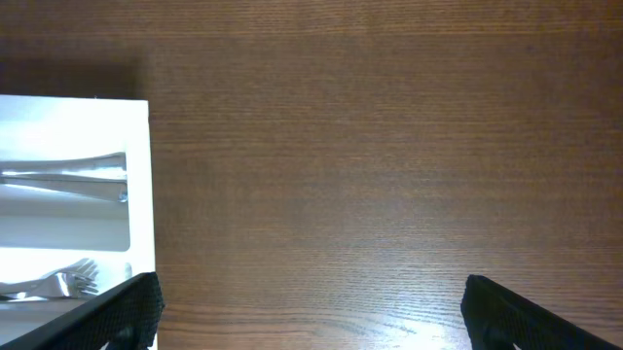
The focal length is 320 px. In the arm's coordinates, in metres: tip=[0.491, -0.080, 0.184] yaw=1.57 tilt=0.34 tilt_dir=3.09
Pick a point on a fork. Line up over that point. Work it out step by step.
Fork: at (63, 285)
Going straight down, the gripper lands at: (305, 192)
Offset right in the image: about -0.222 m
Offset up in the image: about -0.087 m
Image right, in the arm's axes = (cos(yaw), sin(yaw)) = (cos(1.57), sin(1.57)) = (0.001, 1.000)
Image up, in the arm's axes = (-sin(yaw), cos(yaw)) = (-1.000, 0.001)
Move = offset right * image right + offset up * image up = -0.222 * (0.001, 1.000) + (-0.087) * (-1.000, 0.001) = (0.087, -0.222) m
Target = tip + move = (0.491, -0.080) + (0.087, -0.222) = (0.578, -0.302) m
Distance to move = sqrt(0.087^2 + (-0.222)^2) = 0.238 m
Already lined up (within 0.02 m)? 0.238 >= 0.02, so no
